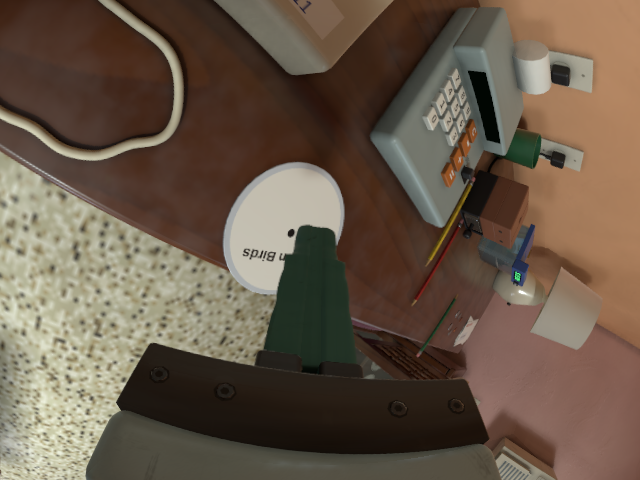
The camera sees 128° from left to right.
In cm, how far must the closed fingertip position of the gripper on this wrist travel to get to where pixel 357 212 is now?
12.7

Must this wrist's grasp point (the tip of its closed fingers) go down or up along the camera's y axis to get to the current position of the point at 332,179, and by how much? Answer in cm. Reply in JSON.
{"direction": "up", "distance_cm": 5.2}

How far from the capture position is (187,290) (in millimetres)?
1020

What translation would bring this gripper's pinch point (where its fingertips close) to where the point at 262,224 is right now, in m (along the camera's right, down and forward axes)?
(-0.042, -0.012, 0.050)

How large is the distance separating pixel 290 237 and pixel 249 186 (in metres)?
0.061

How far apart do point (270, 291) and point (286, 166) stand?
110 millimetres

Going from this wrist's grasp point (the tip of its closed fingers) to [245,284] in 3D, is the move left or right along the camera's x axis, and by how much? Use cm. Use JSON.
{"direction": "left", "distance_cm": 5.9}

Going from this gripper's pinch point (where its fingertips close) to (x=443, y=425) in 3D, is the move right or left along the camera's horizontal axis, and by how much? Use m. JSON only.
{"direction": "right", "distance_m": 0.030}

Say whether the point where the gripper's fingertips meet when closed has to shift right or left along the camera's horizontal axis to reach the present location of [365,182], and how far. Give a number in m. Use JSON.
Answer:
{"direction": "right", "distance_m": 0.048}

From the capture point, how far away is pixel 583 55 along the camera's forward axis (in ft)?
0.779

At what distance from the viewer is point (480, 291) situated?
82.2 centimetres

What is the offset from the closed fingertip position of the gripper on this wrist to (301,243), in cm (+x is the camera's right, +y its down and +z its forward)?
(-0.6, 0.2, -2.7)

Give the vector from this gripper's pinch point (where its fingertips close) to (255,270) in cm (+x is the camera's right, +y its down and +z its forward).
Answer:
(-5.0, 2.5, 6.3)

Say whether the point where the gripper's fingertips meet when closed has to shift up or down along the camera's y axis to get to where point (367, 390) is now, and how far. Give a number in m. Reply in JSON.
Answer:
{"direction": "down", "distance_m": 0.034}

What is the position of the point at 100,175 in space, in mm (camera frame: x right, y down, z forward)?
(-129, -38, 131)

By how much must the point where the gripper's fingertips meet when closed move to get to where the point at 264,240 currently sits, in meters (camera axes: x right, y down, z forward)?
(-0.041, 0.001, 0.057)

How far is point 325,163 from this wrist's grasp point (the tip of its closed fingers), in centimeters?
9.3

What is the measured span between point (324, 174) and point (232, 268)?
108 millimetres

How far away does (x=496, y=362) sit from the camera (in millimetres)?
1256

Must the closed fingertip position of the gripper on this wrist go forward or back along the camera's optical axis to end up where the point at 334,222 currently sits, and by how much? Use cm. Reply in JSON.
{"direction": "forward", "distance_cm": 9.9}
